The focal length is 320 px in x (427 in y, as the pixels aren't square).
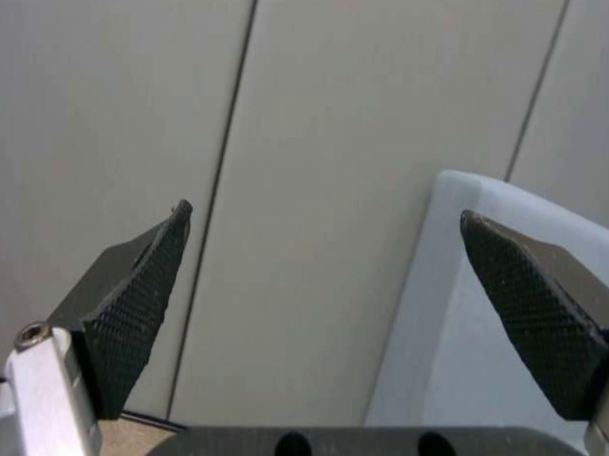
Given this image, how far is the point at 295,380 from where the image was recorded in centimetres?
64.9

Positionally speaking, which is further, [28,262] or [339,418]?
[339,418]

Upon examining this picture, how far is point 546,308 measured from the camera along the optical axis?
82 millimetres

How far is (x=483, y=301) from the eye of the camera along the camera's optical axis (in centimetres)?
48.1

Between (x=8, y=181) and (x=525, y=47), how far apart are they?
36.80 inches

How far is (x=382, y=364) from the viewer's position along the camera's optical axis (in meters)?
0.664

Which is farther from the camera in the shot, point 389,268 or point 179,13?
point 389,268

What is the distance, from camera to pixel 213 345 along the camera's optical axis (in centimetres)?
61.7

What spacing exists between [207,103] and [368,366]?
0.495 meters

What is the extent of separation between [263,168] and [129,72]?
0.815 feet

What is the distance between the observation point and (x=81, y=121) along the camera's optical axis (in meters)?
0.524

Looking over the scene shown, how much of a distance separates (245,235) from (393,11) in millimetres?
400

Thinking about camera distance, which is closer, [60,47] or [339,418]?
[60,47]

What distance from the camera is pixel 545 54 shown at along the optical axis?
60.5cm

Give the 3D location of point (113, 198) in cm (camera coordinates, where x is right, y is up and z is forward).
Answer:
(-33.5, 3.9, 55.0)

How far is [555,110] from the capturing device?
627 mm

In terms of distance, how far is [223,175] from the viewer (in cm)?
56.8

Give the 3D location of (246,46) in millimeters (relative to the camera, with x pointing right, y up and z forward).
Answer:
(-99, 232, 538)

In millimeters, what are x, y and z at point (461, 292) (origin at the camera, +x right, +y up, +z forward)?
(235, -73, 478)

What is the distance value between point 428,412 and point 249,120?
461mm

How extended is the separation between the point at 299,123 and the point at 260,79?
0.089 m
